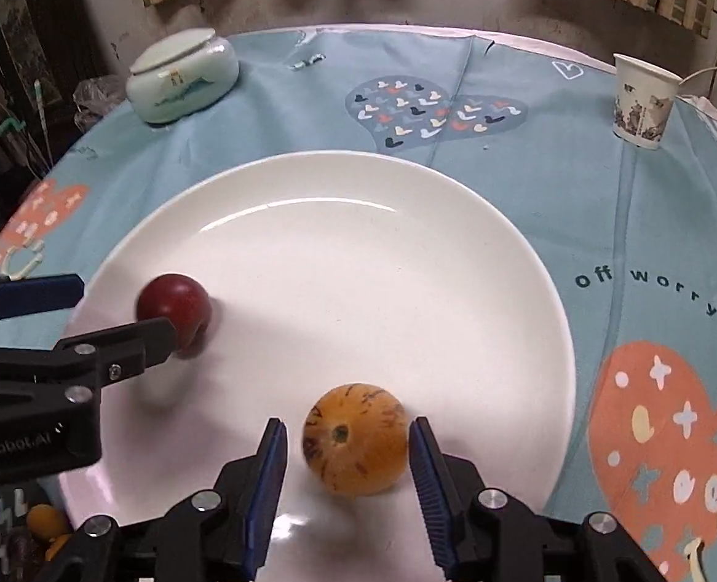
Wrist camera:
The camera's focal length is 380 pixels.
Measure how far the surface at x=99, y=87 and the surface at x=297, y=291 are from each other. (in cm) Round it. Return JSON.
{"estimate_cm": 111}
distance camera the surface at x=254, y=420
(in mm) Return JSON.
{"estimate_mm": 160}
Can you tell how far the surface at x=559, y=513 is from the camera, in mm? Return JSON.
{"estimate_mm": 124}
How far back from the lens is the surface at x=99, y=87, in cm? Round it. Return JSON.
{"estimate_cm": 79}
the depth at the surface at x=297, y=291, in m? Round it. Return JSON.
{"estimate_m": 0.20}
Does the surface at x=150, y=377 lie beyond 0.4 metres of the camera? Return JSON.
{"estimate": false}
